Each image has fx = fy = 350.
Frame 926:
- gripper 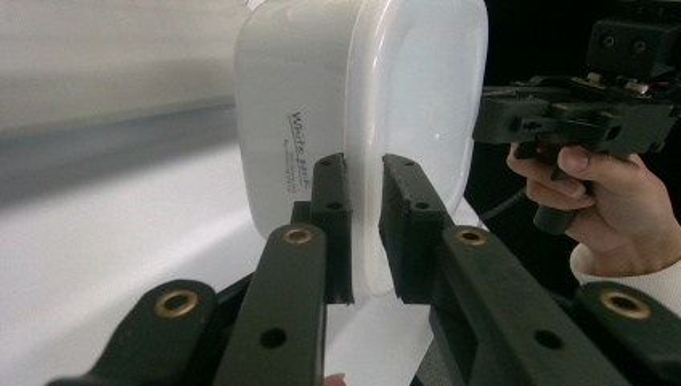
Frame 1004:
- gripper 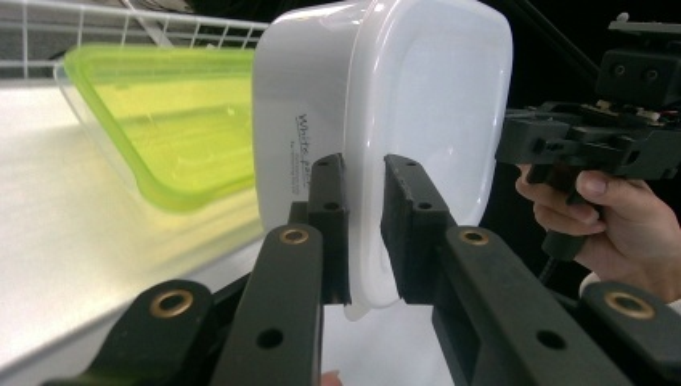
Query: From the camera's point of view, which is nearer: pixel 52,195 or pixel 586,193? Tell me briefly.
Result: Closer: pixel 52,195
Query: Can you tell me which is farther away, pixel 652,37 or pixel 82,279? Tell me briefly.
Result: Pixel 652,37 sits farther back.
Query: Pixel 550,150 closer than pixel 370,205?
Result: No.
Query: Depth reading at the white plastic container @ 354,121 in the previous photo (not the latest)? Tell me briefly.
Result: Estimated at 10.9 cm.
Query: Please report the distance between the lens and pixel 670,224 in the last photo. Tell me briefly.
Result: About 23.4 cm from the camera.
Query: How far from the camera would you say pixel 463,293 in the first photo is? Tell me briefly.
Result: I'd say 6.4 cm.
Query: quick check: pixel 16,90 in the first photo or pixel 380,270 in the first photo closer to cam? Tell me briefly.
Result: Looks like pixel 380,270 in the first photo.
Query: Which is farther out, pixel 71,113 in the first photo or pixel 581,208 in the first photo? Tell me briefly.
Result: It would be pixel 581,208 in the first photo.
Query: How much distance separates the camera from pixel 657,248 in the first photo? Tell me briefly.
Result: Depth: 25.3 cm.
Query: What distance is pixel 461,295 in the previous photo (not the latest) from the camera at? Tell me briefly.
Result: Roughly 6.4 cm.
